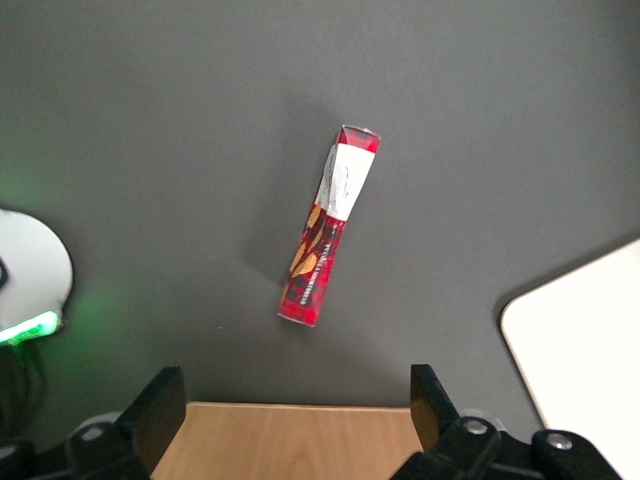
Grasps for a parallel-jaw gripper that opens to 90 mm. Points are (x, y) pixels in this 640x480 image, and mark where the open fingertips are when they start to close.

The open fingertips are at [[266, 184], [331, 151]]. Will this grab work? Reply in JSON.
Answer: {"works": false, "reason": "finger_hits_object"}

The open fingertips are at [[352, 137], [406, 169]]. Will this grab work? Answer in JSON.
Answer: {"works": false, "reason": "finger_hits_object"}

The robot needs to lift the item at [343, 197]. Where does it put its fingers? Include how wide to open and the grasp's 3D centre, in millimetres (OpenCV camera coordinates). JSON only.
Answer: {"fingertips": [[294, 248], [360, 221]], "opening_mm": 77, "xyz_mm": [4, -11, 418]}

